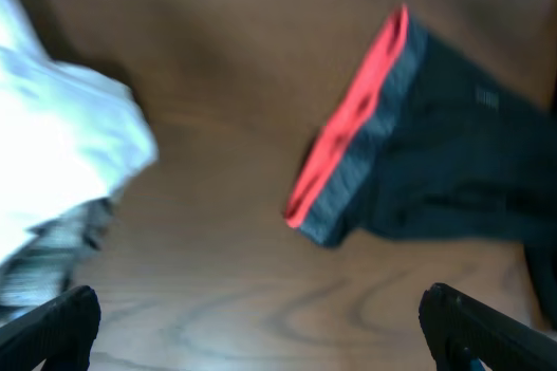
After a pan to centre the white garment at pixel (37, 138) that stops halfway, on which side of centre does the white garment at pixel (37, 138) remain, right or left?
left

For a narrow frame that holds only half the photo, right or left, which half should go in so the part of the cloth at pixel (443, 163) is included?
right

